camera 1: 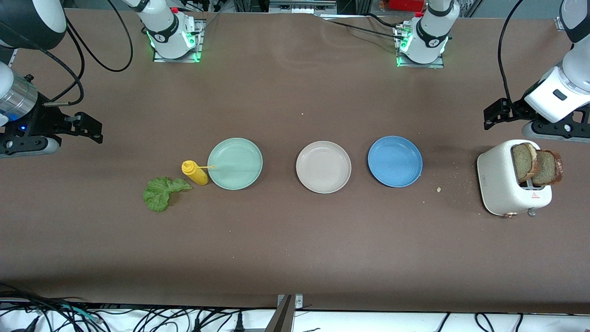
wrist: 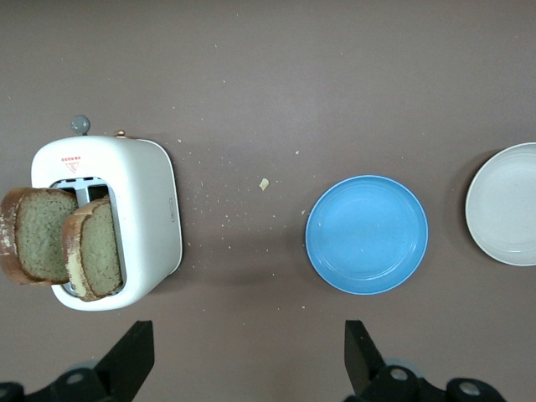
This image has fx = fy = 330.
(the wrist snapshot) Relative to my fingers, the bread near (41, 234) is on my left.
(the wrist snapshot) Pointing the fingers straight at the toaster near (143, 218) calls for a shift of 0.153 meters to the left and 0.023 meters up.
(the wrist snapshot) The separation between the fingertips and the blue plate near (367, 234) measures 0.420 meters.
